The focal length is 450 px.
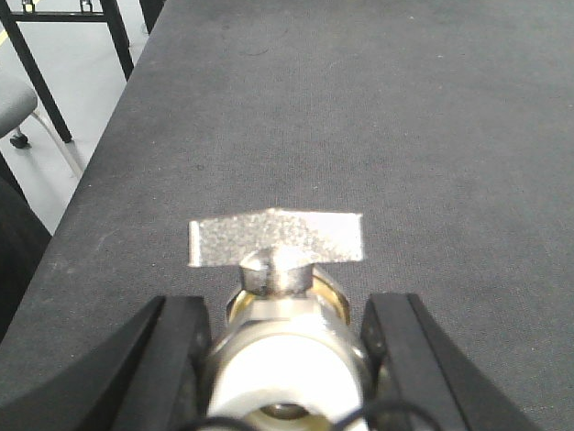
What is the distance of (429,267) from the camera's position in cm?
39.7

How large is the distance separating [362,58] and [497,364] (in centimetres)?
43.8

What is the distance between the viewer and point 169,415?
7.4 centimetres

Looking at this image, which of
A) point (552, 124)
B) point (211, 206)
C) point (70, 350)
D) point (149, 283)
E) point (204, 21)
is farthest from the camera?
point (204, 21)

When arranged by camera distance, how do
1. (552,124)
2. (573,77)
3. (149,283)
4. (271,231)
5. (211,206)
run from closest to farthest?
1. (271,231)
2. (149,283)
3. (211,206)
4. (552,124)
5. (573,77)

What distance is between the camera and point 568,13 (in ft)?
2.23

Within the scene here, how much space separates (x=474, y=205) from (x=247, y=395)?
400 mm

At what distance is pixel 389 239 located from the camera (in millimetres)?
418

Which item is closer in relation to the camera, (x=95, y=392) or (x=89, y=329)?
(x=95, y=392)

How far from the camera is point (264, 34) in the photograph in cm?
68.7

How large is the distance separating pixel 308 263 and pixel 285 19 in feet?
2.25

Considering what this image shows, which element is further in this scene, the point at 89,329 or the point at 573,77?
the point at 573,77

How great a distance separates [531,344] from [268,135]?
33.0 centimetres

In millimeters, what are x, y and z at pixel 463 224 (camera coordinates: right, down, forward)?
(163, 8, 425)

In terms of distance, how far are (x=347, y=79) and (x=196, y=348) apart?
0.55m

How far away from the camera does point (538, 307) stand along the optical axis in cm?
36.7

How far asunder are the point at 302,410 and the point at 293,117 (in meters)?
0.48

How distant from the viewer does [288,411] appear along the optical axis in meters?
0.10

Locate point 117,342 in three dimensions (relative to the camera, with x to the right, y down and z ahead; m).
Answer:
(-0.033, 0.025, 0.090)

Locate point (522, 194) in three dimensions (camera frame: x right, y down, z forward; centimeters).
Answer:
(22.7, -2.0, 44.5)

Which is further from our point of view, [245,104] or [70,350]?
[245,104]

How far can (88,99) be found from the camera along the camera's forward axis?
2.13 metres

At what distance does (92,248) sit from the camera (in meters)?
0.43
